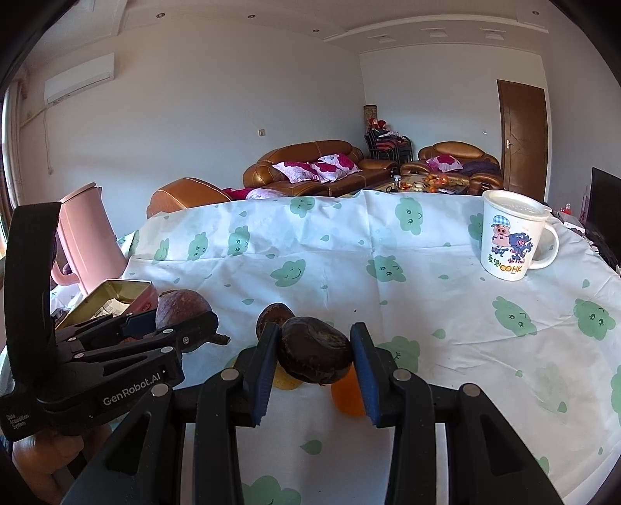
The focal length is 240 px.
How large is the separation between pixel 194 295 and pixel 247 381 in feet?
0.383

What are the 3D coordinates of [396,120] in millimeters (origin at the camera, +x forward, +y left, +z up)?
(3590, -1535, 2702)

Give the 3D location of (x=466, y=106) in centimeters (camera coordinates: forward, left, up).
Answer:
(262.2, -250.5, 264.2)

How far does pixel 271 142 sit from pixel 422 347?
3.127 meters

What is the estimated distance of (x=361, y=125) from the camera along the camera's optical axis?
384.9cm

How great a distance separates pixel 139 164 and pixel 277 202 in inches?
89.62

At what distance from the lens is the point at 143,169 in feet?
5.771

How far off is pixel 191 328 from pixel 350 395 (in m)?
0.112

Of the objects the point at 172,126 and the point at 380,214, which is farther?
the point at 172,126

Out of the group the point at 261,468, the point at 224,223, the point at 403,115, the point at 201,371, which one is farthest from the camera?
the point at 403,115

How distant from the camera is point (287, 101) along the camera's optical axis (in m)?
2.681

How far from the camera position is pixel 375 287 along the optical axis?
25.9 cm

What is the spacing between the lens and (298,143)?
119.44 inches

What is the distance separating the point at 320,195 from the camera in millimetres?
2282

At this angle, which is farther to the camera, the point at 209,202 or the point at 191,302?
the point at 209,202

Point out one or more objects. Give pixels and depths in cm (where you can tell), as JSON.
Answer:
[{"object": "yellowish fruit", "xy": [287, 381]}, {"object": "cartoon-printed mug", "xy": [508, 237], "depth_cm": 20.6}, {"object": "pink kettle", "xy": [87, 241]}]

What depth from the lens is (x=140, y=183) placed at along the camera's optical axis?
1780 millimetres

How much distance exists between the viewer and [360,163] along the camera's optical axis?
3.294 m
